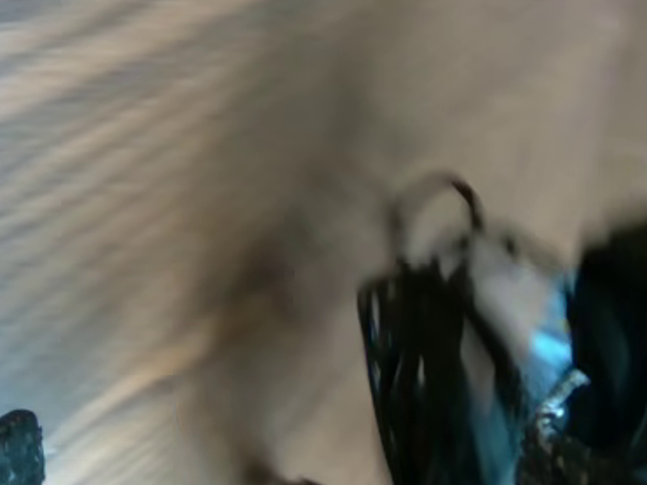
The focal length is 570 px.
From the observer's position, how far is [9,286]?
10.7 cm

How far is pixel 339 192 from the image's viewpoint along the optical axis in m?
0.216

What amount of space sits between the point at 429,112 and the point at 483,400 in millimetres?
168

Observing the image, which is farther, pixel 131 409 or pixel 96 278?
pixel 131 409

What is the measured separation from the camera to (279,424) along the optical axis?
0.725ft

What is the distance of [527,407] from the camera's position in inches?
5.56

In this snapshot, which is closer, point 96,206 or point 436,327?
point 96,206

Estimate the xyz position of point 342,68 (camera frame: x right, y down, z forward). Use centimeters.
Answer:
(0.6, -6.0, 19.7)

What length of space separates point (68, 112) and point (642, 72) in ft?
2.947

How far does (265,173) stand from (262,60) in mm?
33

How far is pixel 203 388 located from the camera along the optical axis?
0.561 feet

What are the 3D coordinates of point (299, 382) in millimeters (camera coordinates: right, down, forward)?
(-10, 56, 226)

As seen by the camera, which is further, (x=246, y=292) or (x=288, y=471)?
(x=288, y=471)

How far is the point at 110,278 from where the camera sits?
129mm

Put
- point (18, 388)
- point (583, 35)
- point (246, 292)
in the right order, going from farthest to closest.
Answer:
point (583, 35)
point (246, 292)
point (18, 388)

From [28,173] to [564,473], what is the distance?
0.342ft

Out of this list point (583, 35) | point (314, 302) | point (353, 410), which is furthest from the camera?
point (583, 35)

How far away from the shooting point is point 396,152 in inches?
9.97

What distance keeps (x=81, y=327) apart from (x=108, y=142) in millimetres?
42

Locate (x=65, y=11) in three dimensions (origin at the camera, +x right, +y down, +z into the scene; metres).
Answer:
(-0.049, -0.044, 0.104)

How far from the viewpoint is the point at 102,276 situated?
127 millimetres

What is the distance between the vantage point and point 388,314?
0.531ft

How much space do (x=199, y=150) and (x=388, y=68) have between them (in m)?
0.110
